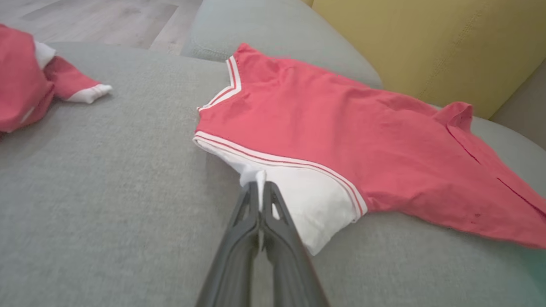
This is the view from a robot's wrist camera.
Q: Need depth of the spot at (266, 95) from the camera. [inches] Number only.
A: 12.0
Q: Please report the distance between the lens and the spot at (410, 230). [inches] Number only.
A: 8.8
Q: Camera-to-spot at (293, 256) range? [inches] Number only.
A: 2.7
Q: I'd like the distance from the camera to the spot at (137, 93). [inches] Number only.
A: 10.8
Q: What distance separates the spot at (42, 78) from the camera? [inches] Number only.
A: 7.7
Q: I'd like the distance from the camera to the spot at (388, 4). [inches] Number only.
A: 31.9
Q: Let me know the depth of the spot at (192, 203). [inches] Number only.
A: 7.3
